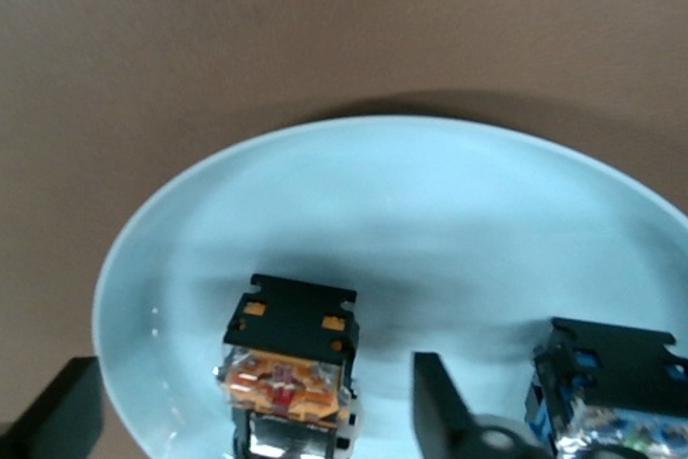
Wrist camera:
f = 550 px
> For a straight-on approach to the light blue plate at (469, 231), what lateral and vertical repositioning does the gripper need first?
Right 56mm, then up 45mm.
